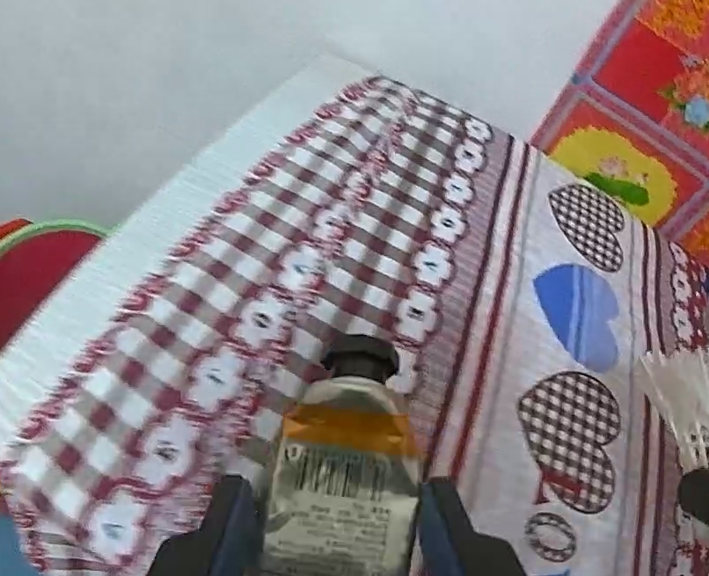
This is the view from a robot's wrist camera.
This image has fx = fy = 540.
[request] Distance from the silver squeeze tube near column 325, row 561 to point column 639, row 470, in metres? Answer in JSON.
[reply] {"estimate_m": 0.233}
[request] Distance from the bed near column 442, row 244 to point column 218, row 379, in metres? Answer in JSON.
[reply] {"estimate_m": 0.157}
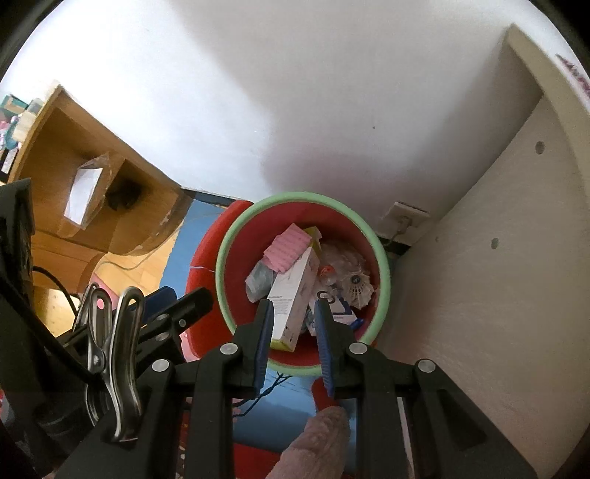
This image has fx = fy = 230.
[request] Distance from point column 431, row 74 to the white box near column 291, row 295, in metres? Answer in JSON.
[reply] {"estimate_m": 0.325}
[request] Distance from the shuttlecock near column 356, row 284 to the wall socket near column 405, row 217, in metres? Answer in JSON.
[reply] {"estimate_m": 0.200}
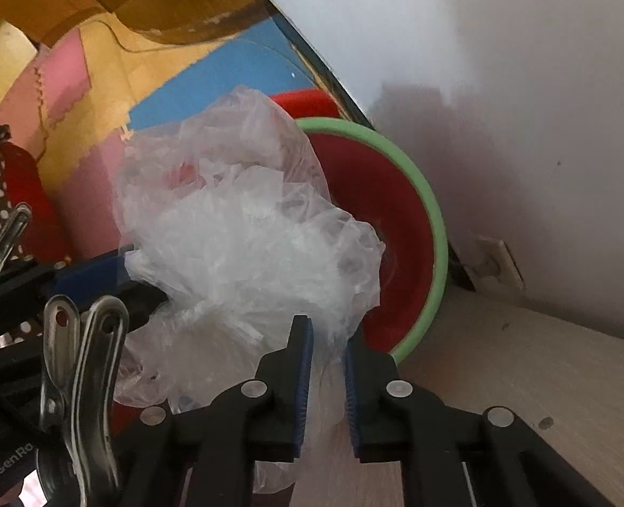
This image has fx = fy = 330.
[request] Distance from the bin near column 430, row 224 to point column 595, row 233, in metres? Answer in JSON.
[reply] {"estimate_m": 0.150}
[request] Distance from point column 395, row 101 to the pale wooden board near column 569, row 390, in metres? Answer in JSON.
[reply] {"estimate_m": 0.441}
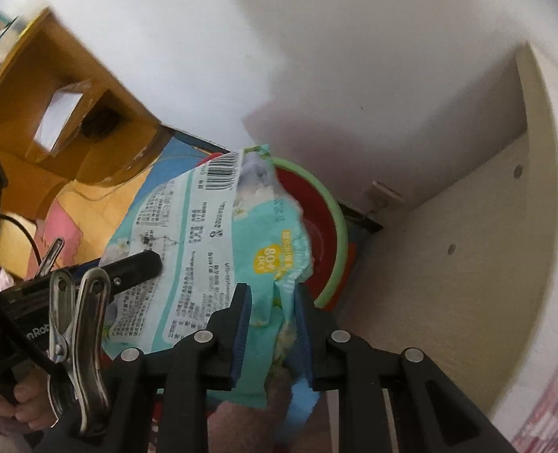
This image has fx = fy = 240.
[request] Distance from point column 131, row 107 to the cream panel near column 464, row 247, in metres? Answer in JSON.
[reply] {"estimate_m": 0.942}
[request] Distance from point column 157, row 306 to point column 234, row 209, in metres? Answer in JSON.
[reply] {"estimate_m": 0.076}
